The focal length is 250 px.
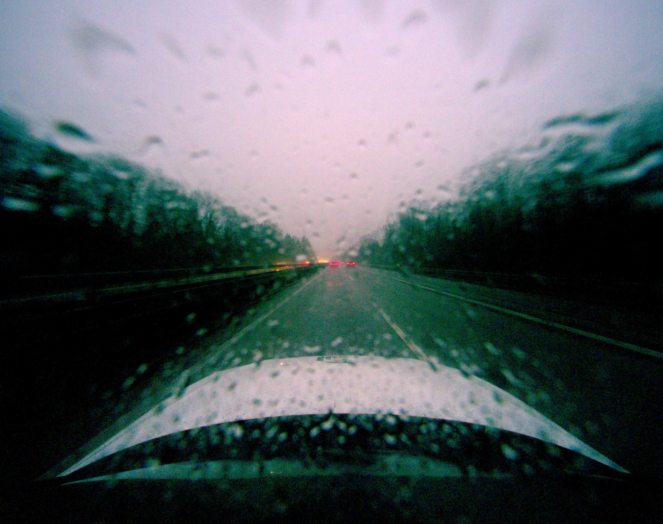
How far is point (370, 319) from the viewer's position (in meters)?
6.70

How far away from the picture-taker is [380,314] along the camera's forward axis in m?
7.24

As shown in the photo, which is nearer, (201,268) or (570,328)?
(570,328)

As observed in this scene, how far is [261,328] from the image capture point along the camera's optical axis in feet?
19.4

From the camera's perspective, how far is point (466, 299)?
9.99 meters

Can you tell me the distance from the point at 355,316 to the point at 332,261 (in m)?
48.7

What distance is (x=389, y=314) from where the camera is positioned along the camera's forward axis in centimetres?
719

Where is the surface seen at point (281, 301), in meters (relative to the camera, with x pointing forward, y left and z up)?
(9.66, 1.92, -1.46)

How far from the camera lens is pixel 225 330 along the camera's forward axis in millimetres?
5744

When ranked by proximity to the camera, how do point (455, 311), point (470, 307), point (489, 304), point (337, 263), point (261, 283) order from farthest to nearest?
point (337, 263) > point (261, 283) > point (489, 304) > point (470, 307) > point (455, 311)

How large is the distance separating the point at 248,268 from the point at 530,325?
34.1ft

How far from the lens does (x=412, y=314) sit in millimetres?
7190

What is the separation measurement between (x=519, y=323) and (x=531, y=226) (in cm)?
3130

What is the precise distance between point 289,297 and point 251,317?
12.5 ft

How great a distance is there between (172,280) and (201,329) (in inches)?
76.6

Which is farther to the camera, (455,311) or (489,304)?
(489,304)

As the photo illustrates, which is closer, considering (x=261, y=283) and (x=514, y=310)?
(x=514, y=310)

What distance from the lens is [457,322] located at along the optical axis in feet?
20.0

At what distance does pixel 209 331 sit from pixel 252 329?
37.6 inches

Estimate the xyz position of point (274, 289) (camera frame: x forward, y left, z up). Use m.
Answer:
(12.40, 2.80, -1.31)

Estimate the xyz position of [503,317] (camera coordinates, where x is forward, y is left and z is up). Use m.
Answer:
(6.68, -4.54, -1.44)

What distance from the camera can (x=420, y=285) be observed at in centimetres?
1570

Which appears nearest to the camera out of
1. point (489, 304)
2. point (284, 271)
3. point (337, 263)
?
point (489, 304)
